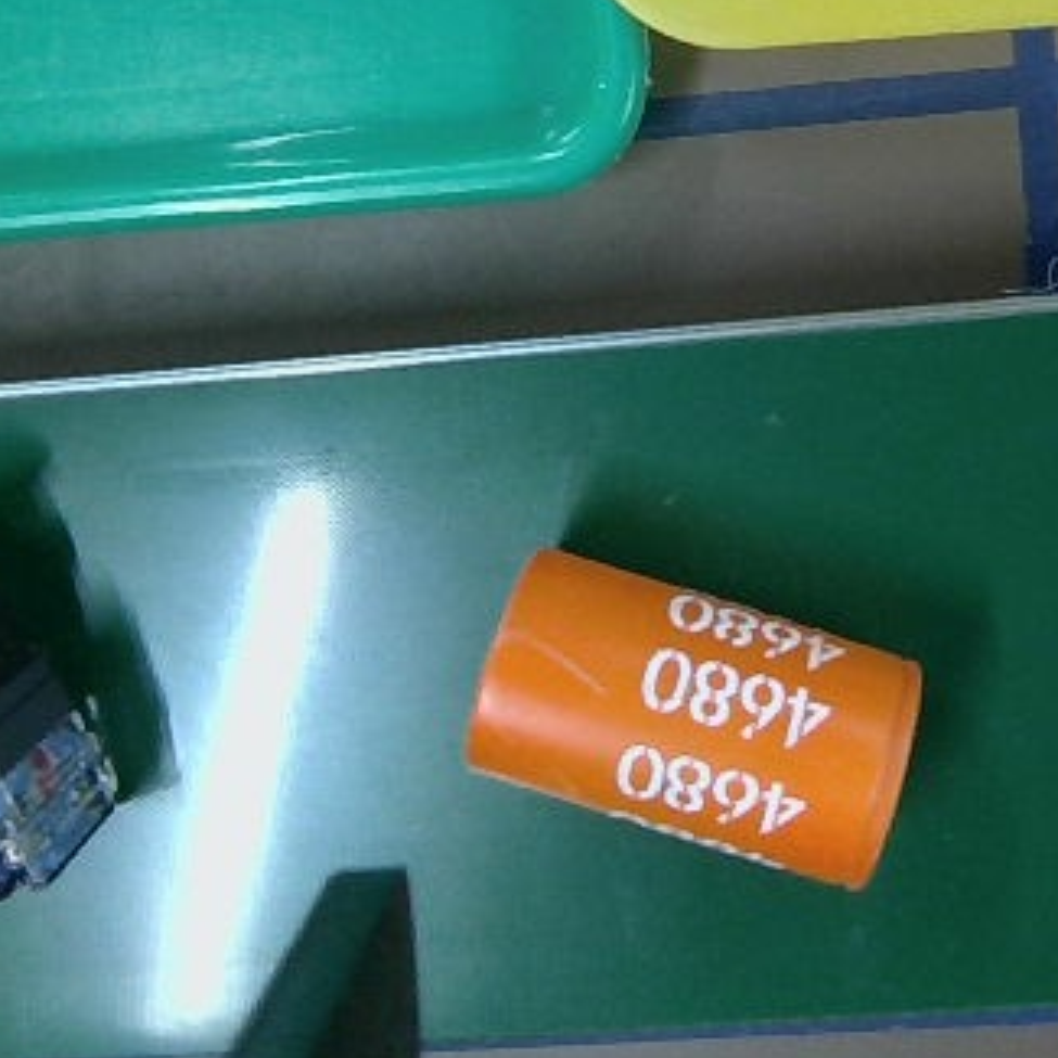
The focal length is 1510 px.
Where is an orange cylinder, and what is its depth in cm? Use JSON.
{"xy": [704, 721], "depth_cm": 28.6}
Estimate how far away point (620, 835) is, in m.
0.323
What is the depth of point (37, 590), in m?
0.324
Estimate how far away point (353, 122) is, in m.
0.375
